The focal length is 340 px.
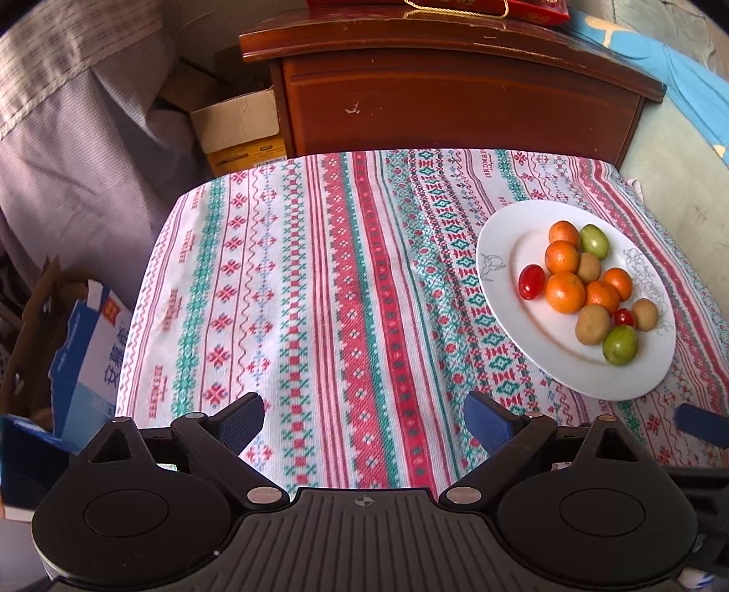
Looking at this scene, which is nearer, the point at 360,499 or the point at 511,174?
the point at 360,499

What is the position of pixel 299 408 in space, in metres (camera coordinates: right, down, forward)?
(-0.042, 0.059, 0.205)

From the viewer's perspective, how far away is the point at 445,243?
0.897 ft

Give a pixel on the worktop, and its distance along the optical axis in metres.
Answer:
(318, 283), 0.259 metres

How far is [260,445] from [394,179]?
10.77 inches

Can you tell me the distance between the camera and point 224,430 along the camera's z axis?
10.4cm

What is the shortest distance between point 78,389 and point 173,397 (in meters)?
0.258

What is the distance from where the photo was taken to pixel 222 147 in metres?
0.415

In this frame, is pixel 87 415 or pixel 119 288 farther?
pixel 119 288

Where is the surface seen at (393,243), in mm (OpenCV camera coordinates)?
(23, -59, 278)

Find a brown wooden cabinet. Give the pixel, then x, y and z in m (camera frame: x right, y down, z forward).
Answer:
(455, 100), at (0.091, -0.218, 0.287)

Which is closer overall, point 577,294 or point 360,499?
point 360,499

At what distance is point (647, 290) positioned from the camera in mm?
238

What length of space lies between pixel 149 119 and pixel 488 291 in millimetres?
442

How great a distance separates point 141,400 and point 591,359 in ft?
1.089

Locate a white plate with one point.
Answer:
(538,345)

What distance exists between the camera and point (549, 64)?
0.773 ft

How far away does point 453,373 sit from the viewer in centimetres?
21.7

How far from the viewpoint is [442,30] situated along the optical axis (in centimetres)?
21.4

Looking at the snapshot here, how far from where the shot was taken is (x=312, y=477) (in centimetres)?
18.1
